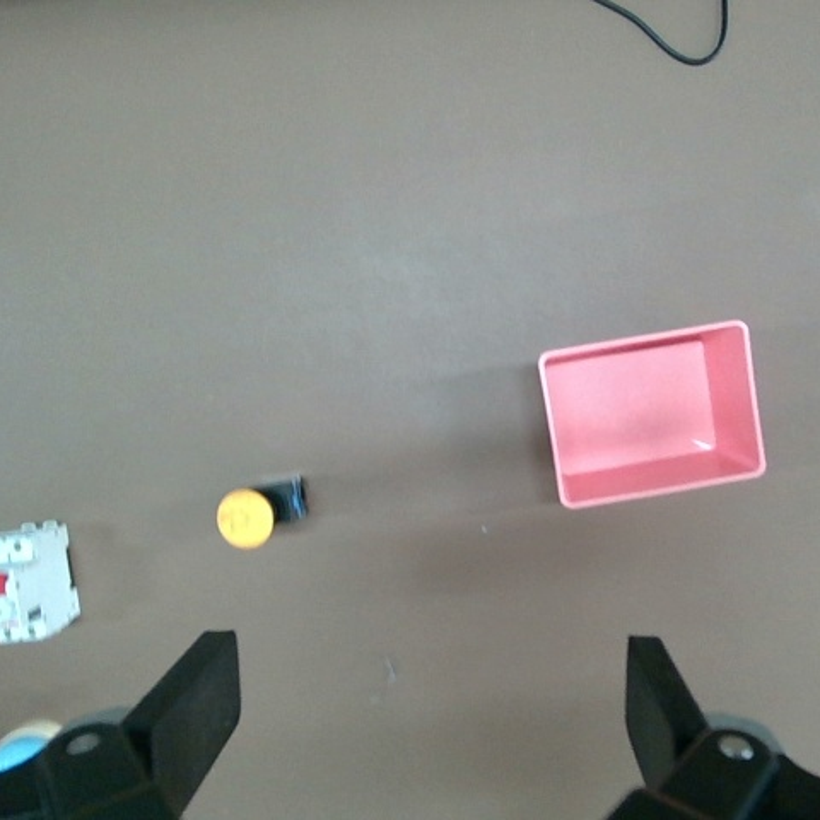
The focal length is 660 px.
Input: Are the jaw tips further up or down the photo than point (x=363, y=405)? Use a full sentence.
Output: In the photo, the jaw tips appear further down.
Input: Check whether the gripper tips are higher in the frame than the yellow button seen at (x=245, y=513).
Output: Nope.
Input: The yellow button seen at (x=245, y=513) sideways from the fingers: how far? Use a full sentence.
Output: Laterally, the yellow button seen at (x=245, y=513) lies away from the gripper tips by 14.3 centimeters to the left.
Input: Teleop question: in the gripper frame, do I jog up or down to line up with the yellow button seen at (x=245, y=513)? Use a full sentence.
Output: To aim directly at the yellow button seen at (x=245, y=513), the end effector must shift, in its own frame, down.
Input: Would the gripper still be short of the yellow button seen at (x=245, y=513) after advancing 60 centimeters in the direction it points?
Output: nope
